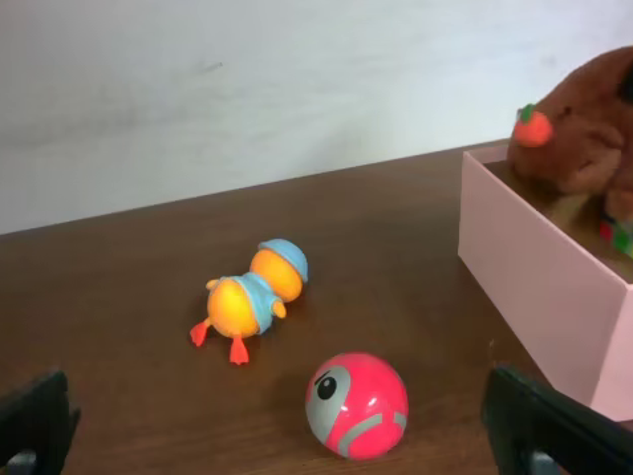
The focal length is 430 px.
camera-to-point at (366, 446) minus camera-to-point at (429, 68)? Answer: Approximately -35.4 cm
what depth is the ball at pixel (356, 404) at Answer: Approximately 22.7 cm
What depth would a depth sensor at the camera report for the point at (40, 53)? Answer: Approximately 50.2 cm
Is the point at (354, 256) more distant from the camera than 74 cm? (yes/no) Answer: No
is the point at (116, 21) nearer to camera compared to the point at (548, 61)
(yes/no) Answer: Yes
